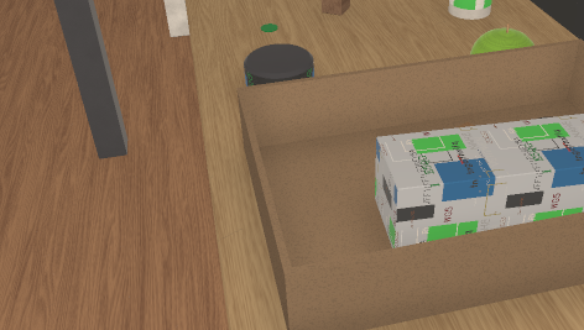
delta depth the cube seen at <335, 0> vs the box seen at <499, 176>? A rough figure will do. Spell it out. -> Forty-three centimetres
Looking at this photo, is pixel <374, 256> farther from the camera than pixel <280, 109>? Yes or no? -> No
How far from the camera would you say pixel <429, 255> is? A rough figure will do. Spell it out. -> Forty-five centimetres
